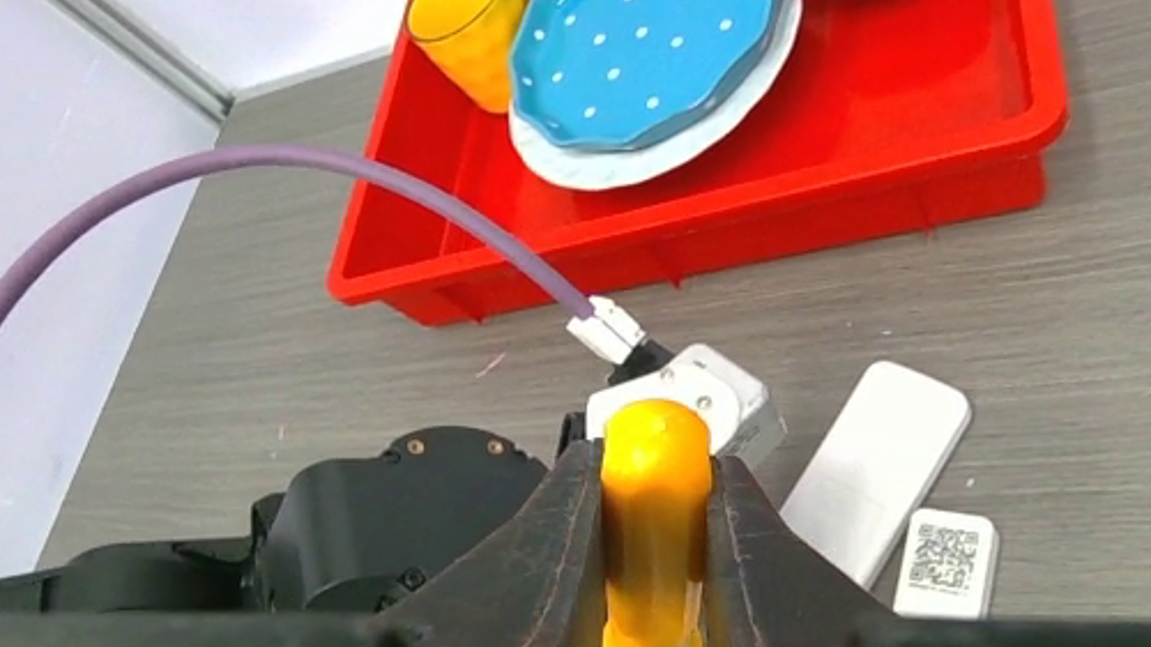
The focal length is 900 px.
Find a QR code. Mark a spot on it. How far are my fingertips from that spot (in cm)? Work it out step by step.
Where the fingertips would meet: pixel (656, 472), depth: about 14.9 cm
QR code: pixel (942, 560), depth: about 37.7 cm
Forward = object depth - fingertip depth = 37.7 - 14.9 = 22.8 cm
Right of the fingertips: about 11.6 cm
Down from the fingertips: about 6.5 cm
Distance = sqrt(forward^2 + right^2 + down^2) = sqrt(22.8^2 + 11.6^2 + 6.5^2) = 26.4 cm
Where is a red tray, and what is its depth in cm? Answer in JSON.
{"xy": [917, 100], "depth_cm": 50.5}
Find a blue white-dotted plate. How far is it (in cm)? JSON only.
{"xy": [652, 17], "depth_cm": 56.3}
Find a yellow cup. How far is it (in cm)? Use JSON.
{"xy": [468, 8], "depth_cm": 62.1}
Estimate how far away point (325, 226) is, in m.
0.724
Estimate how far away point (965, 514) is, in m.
0.403
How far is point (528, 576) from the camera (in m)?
0.090
